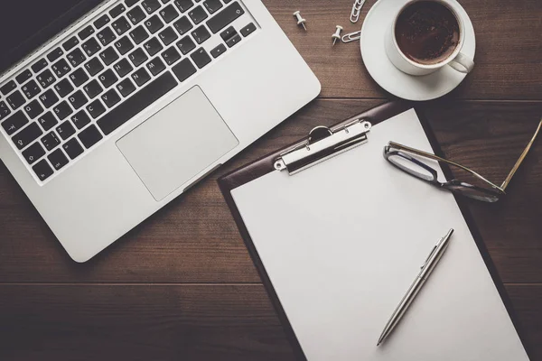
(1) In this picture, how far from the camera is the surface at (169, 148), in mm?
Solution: approx. 728 mm
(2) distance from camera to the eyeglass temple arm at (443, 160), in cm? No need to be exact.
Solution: approx. 71 cm
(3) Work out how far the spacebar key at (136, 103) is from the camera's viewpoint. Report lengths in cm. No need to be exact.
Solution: approx. 72 cm
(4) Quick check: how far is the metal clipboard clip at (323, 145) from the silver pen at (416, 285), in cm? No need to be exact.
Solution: approx. 17 cm
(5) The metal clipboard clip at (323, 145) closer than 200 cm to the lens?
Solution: yes
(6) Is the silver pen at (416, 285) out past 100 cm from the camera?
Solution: no
